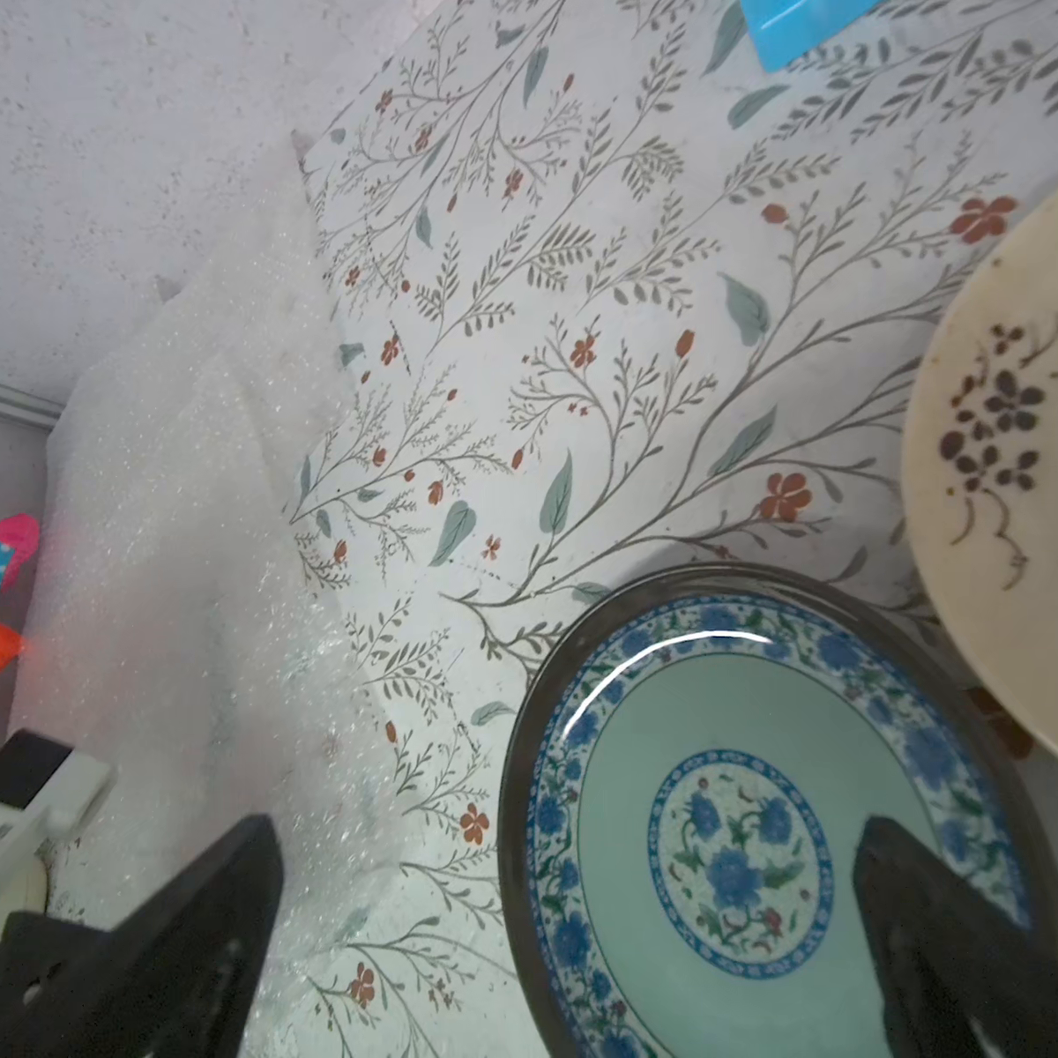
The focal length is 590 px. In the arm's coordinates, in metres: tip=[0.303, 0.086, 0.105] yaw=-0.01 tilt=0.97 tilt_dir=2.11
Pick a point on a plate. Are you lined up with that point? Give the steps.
Plate: at (737, 718)
Spot straight below the gripper: (779, 800)
Offset right in the picture ~ -0.010 m
Offset up in the picture ~ 0.021 m
Picture right, in the arm's axes = (cos(yaw), sin(yaw)) = (cos(-0.01), sin(-0.01)) = (1.000, -0.010)
Picture up, in the arm's axes = (-sin(yaw), cos(yaw)) = (0.010, 1.000)
Move = offset right * picture right + offset up * picture up = -0.010 * (1.000, -0.010) + 0.021 * (0.010, 1.000) = (-0.010, 0.021) m
Goal = tip + move = (0.303, 0.086) + (-0.010, 0.021) = (0.293, 0.107) m
Length of the move = sqrt((-0.010)**2 + 0.021**2) = 0.023 m
Lined up (within 0.02 m)? 0.023 >= 0.02, so no
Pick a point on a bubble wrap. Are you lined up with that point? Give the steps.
Bubble wrap: at (190, 666)
Spot straight below the gripper: (779, 800)
Offset right in the picture ~ -0.402 m
Offset up in the picture ~ 0.052 m
Picture right, in the arm's axes = (cos(yaw), sin(yaw)) = (cos(-0.01), sin(-0.01)) = (1.000, -0.010)
Picture up, in the arm's axes = (-sin(yaw), cos(yaw)) = (0.010, 1.000)
Move = offset right * picture right + offset up * picture up = -0.402 * (1.000, -0.010) + 0.052 * (0.010, 1.000) = (-0.401, 0.056) m
Goal = tip + move = (0.303, 0.086) + (-0.401, 0.056) = (-0.098, 0.142) m
Length of the move = sqrt((-0.401)**2 + 0.056**2) = 0.405 m
Lined up (within 0.02 m)? 0.405 >= 0.02, so no
